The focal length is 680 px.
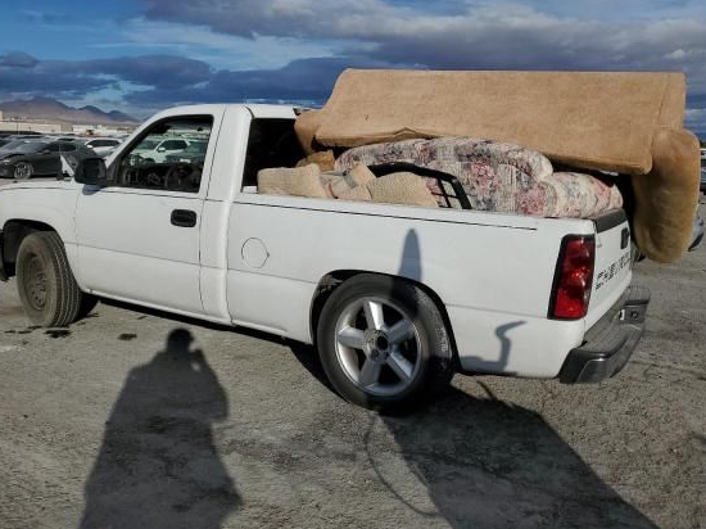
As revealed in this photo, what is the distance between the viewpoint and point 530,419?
13.7ft

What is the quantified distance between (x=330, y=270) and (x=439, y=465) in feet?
4.25

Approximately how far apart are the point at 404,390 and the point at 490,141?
1625 mm

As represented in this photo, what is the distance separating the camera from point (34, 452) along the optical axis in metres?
3.59

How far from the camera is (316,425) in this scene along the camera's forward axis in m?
4.01

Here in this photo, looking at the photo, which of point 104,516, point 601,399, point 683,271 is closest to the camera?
point 104,516

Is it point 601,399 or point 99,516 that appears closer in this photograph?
point 99,516

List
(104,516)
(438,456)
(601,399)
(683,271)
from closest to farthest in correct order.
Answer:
(104,516) → (438,456) → (601,399) → (683,271)

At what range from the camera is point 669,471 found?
3.54 metres

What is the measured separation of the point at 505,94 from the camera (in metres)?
4.67

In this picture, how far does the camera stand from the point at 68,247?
5444 mm

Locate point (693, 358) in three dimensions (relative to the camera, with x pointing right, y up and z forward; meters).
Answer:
(2.69, -0.74, 5.36)

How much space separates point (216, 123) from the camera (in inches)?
187

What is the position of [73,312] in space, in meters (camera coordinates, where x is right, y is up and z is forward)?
(-2.35, -0.40, 5.71)

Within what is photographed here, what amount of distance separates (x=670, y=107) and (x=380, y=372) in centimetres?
243

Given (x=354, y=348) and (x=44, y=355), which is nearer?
(x=354, y=348)

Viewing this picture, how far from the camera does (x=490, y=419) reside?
417 centimetres

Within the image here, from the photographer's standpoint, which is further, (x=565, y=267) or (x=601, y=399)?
(x=601, y=399)

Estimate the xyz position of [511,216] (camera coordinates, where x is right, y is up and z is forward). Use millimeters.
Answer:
(834, 254, 3568)

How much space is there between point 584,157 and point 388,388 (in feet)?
6.11

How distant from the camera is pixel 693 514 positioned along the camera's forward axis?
314 centimetres

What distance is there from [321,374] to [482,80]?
7.81 ft

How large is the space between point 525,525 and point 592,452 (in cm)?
91
